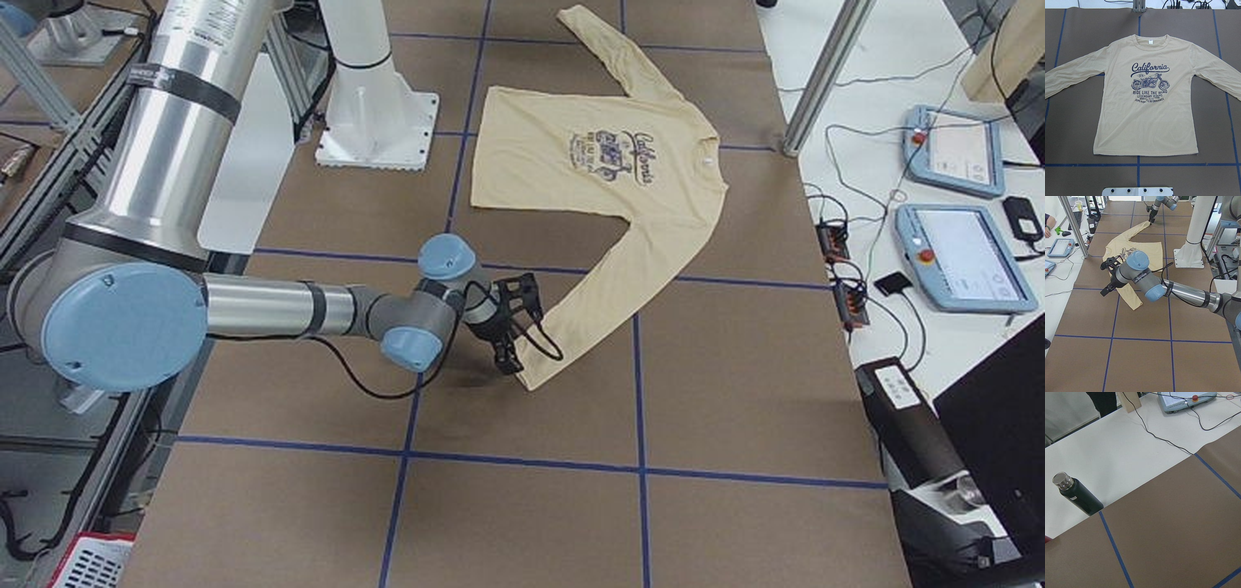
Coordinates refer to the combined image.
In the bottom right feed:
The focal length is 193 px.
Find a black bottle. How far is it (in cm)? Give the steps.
Position in the image: (1077, 496)
Endpoints: (1070, 501), (1084, 486)
Apparent size = √((1084 - 1070)² + (501 - 486)²) = 21 px
True size ≈ 6.9 cm
Distance = focal length · true size / apparent size = 193 · 6.9 / 21 = 63.4 cm
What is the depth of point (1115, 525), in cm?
62.1
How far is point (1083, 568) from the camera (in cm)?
56.3
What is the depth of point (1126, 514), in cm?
63.5
